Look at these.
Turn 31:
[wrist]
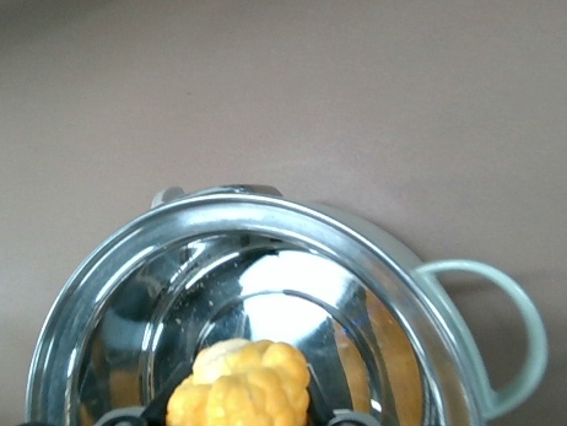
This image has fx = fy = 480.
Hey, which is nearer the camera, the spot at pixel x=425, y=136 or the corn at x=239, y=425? The corn at x=239, y=425.
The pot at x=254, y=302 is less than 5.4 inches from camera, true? No.
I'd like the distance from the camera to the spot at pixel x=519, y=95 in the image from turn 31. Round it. 13 inches.
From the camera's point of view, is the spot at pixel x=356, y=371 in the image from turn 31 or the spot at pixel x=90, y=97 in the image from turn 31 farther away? The spot at pixel x=90, y=97 in the image from turn 31.
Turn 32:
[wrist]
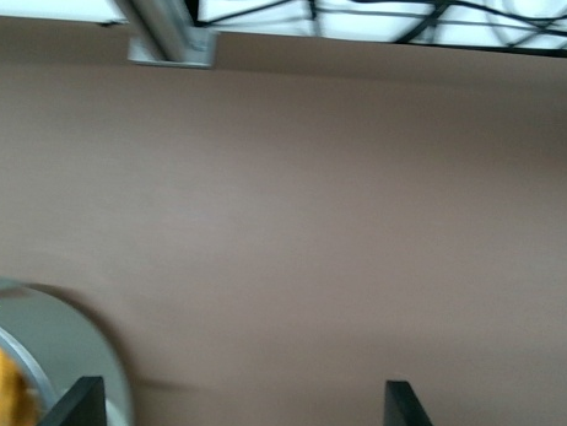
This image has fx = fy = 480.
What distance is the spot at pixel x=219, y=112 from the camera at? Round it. 19 inches.
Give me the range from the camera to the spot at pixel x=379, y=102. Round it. 19 inches.
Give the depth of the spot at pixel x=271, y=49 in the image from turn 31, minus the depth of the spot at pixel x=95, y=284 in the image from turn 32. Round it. -3 inches.
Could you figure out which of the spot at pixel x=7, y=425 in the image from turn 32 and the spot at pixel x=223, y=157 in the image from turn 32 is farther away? The spot at pixel x=223, y=157 in the image from turn 32.
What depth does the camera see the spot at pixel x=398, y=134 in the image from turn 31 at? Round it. 14 inches.
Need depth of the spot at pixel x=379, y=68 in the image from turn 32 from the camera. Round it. 19 inches.
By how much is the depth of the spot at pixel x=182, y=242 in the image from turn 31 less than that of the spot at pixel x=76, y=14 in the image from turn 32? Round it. 9 inches.
